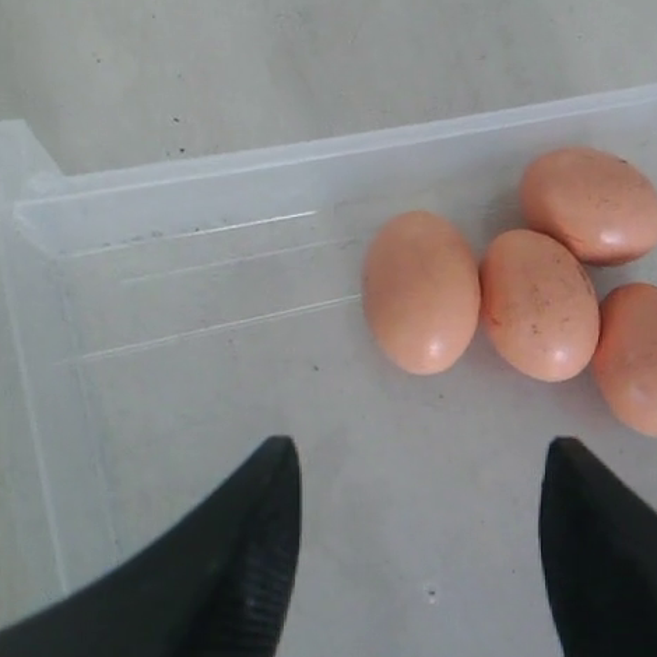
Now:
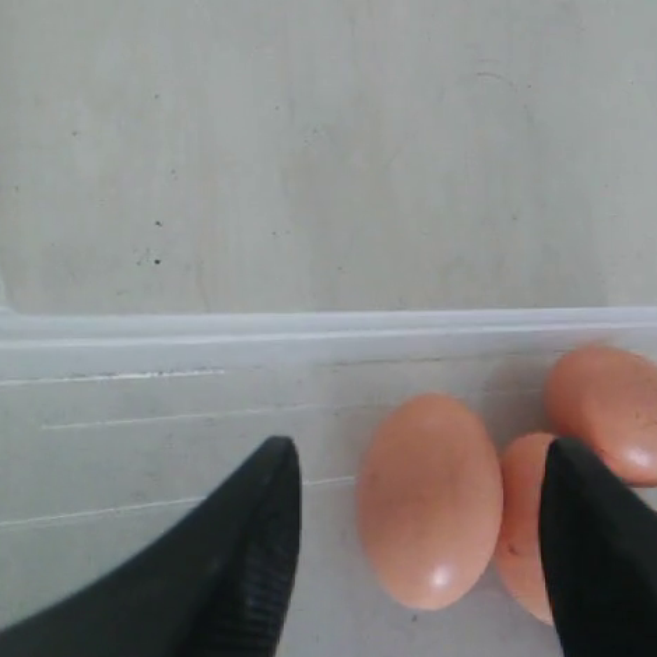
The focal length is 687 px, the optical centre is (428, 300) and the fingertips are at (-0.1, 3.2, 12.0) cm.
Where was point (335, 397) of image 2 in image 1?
[341, 233]
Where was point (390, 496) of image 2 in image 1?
[385, 293]
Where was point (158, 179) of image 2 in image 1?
[169, 83]
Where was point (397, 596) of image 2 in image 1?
[403, 365]
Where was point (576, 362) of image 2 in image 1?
[543, 166]
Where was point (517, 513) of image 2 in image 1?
[495, 292]
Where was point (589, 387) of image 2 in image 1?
[555, 185]
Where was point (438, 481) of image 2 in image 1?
[425, 276]
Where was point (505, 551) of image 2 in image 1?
[489, 323]
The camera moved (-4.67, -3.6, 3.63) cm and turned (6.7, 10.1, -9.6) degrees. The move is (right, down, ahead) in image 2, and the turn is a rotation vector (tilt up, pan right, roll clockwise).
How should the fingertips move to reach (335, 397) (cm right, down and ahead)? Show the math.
Same point in image 1: (341, 233)
Lens distortion: small
Without the rotation = (341, 233) rotated by (-6.7, -10.1, 9.6) degrees = (221, 288)
Shift in x = 221 - 335 = -114 px
Pixels from centre = 221 - 428 = -207 px
Depth = (focal length · move right - pixels from centre · move ahead) / shift = (687 · (-4.67) - (-207) · 3.63) / (-114) = (-3208.29 - (-751.41)) / (-114) = -2456.88 / (-114) = 21.6 cm
Right of the camera = (x - centre x) · depth / focal length = (335 - 428) · 21.6 / 687 = -2.9 cm
Down from the camera = (y - centre y) · depth / focal length = (397 - 300) · 21.6 / 687 = 3.0 cm
Offset = (right, down, depth) - fingertips = (-2.9, 3.0, 21.6) - (-0.1, 3.2, 12.0) = (-2.8, -0.2, 9.6) cm
Between the fingers? no
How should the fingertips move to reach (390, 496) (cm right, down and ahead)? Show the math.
Same point in image 1: (385, 293)
Lens distortion: small
Without the rotation = (385, 293) rotated by (-6.7, -10.1, 9.6) degrees = (256, 357)
Shift in y = 357 - 496 = -139 px
Pixels from centre = 357 - 300 = 57 px
Depth = (focal length · move down - pixels from centre · move ahead) / shift = (687 · (-3.6) - 57 · 3.63) / (-139) = (-2473.2 - 206.91) / (-139) = -2680.11 / (-139) = 19.3 cm
Right of the camera = (x - centre x) · depth / focal length = (390 - 428) · 19.3 / 687 = -1.1 cm
Down from the camera = (y - centre y) · depth / focal length = (496 - 300) · 19.3 / 687 = 5.5 cm
Offset = (right, down, depth) - fingertips = (-1.1, 5.5, 19.3) - (-0.1, 3.2, 12.0) = (-1.0, 2.3, 7.3) cm
Between the fingers? no
